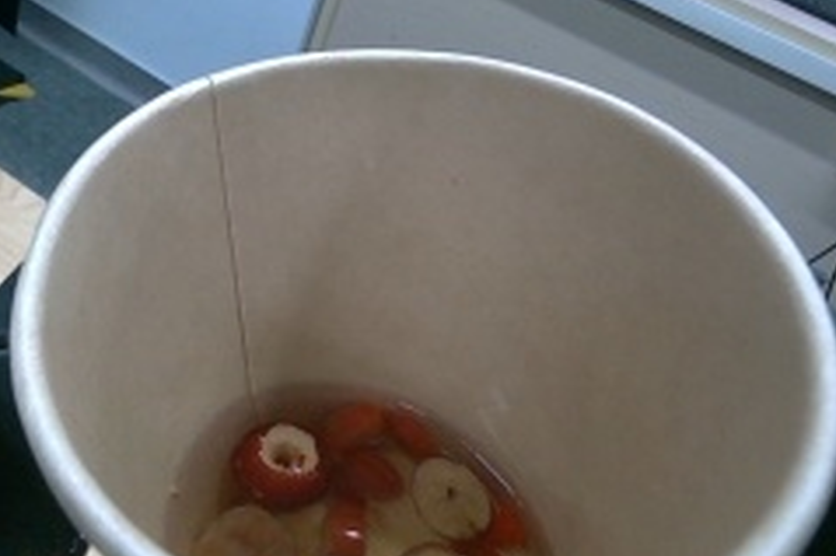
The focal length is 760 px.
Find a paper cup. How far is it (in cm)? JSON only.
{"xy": [431, 330], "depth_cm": 12.7}
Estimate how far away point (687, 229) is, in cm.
8.5
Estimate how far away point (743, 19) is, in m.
1.144
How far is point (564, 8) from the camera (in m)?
1.290
